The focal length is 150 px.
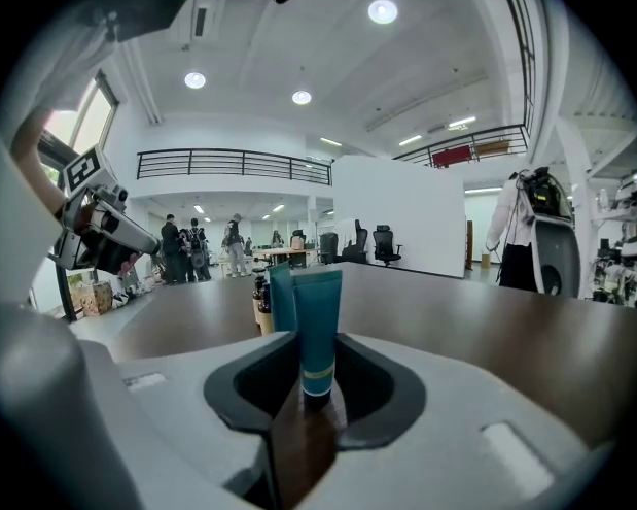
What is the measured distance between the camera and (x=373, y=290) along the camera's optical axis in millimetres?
391

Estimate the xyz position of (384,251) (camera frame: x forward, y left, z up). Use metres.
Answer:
(3.525, -1.571, 0.076)

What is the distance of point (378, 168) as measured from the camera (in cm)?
354.5

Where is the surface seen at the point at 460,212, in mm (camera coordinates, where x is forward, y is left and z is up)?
(2268, -2685, 809)

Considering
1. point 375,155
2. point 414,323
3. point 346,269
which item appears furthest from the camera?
point 375,155

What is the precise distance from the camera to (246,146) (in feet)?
12.95

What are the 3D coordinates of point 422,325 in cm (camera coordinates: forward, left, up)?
(20.9, -16.8, -11.3)

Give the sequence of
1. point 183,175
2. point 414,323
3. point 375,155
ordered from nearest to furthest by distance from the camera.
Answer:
point 414,323
point 183,175
point 375,155

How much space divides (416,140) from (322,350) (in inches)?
358.42

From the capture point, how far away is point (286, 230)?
6.97 m

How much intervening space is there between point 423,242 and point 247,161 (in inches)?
199.64

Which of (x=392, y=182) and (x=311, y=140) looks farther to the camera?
(x=311, y=140)

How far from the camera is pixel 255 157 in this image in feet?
13.21

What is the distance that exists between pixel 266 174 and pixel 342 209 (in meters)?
2.60

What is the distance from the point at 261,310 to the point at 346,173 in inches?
200.48

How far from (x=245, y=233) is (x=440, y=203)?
7.04 meters

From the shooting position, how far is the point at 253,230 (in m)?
6.72

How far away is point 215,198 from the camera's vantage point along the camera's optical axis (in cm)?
414.5

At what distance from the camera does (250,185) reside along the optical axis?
387.3cm

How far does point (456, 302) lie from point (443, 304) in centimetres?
3.7

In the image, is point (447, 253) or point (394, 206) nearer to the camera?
point (447, 253)

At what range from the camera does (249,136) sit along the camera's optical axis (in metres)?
3.94

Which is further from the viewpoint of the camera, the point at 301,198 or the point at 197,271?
the point at 301,198
